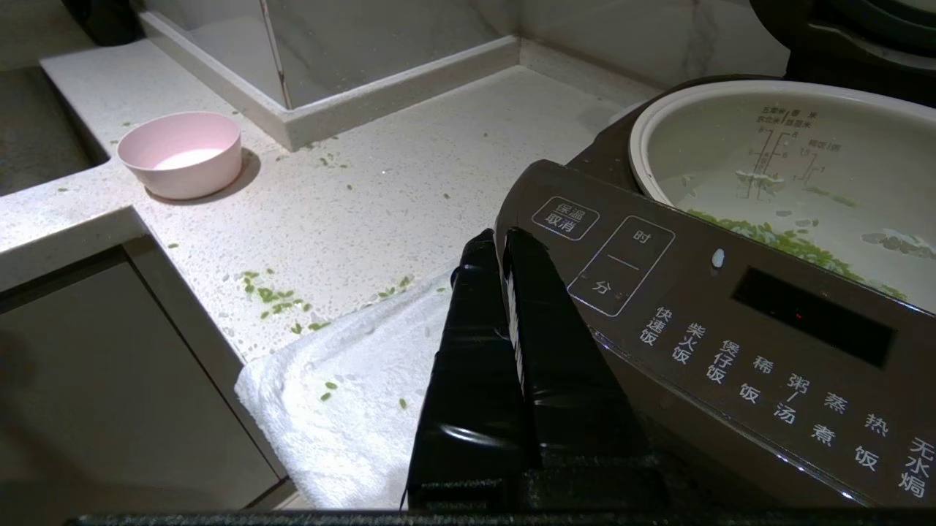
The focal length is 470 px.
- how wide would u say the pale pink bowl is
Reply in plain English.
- Maybe 119mm.
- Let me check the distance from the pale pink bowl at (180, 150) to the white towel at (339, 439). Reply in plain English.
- Close to 417mm.
